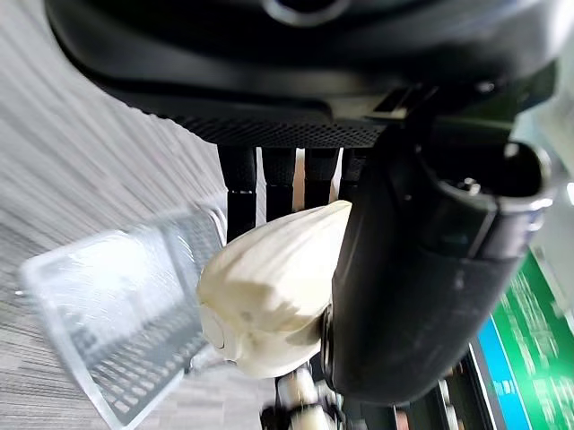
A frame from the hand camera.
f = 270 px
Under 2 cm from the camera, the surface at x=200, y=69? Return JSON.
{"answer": false}
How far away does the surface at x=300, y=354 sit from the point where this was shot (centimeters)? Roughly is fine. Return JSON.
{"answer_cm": 11}
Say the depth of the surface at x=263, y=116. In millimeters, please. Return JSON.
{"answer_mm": 63}
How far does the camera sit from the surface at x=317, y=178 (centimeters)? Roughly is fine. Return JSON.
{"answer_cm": 14}
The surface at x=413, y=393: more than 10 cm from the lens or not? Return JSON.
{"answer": false}
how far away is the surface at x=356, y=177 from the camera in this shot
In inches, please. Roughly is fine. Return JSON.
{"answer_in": 5}
